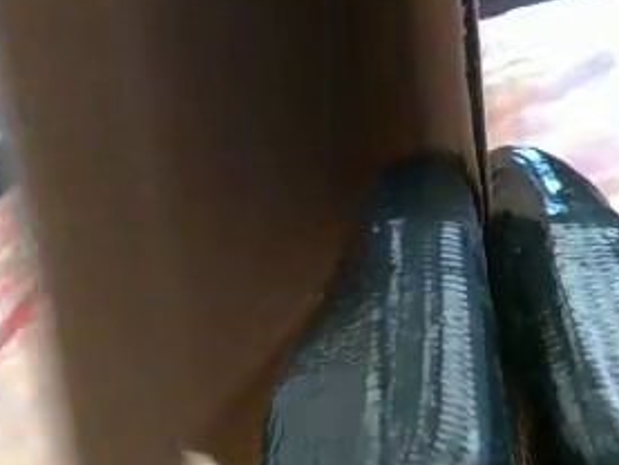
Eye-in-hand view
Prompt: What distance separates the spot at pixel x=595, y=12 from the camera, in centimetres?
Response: about 82.7 cm

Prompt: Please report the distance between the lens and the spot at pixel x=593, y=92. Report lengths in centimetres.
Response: about 64.3 cm

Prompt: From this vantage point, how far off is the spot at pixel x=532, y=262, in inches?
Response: about 2.8 in

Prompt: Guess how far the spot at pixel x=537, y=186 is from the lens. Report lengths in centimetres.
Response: about 8.1 cm

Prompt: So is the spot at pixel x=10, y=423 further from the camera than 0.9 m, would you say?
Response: no

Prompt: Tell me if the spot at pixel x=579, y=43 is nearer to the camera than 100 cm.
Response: yes

